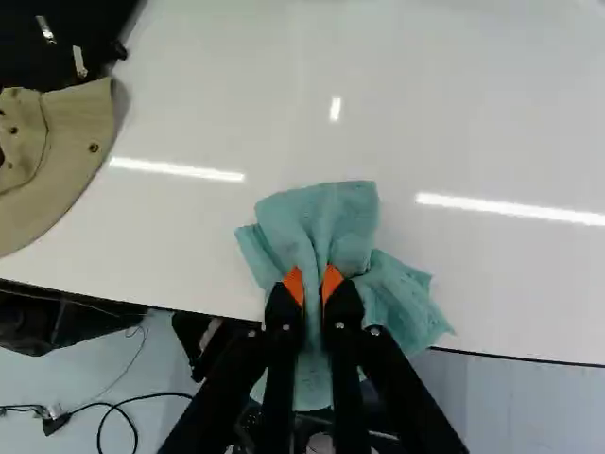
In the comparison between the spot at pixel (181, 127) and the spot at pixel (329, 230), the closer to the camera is the spot at pixel (329, 230).
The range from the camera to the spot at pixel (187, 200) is 24.7 cm.
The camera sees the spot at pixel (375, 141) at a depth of 25.2 cm.
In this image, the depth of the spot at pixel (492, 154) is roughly 23.9 cm.
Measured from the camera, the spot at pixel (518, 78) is 26.2 cm away.
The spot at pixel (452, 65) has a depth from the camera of 27.2 cm.
